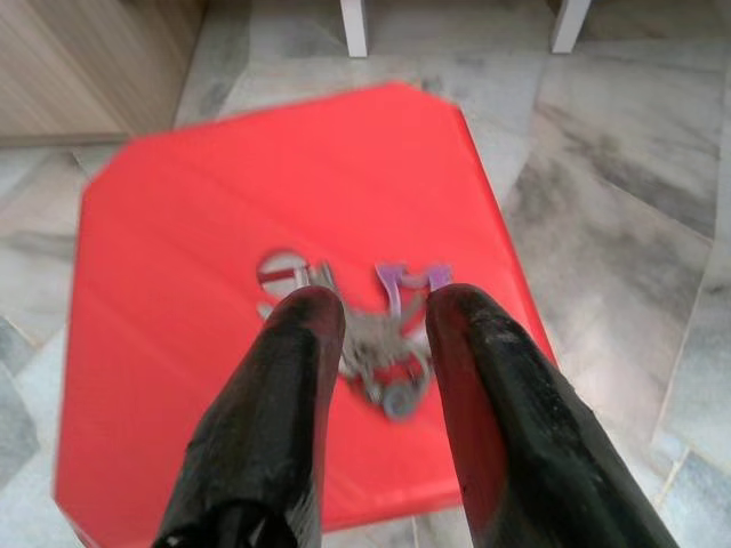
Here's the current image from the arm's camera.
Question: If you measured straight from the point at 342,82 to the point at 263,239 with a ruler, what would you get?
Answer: Just about 0.742 metres.

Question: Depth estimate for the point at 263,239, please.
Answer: Depth: 0.270 metres.

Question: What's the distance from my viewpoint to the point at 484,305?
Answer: 0.081 metres.

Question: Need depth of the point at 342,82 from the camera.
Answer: Looks like 0.917 metres.

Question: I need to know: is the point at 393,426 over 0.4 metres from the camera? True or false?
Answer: False.

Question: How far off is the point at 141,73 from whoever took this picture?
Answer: Roughly 0.809 metres from the viewpoint.

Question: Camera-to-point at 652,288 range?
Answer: Somewhere near 0.689 metres.

